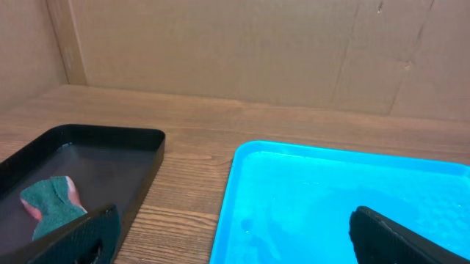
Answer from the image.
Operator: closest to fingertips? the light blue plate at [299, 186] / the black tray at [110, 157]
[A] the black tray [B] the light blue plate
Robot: B
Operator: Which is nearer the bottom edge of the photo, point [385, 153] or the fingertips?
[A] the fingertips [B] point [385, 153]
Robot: A
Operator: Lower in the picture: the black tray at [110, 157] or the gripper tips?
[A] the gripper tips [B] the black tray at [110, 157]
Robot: A
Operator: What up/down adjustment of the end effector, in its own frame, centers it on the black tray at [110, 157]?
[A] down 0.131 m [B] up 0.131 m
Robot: A
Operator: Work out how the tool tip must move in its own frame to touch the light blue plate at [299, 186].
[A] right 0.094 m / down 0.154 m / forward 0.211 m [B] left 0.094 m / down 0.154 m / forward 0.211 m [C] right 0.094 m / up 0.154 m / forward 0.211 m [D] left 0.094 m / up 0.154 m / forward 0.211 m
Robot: A
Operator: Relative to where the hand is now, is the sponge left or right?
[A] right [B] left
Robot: B
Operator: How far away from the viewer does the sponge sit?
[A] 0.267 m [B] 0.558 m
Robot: A
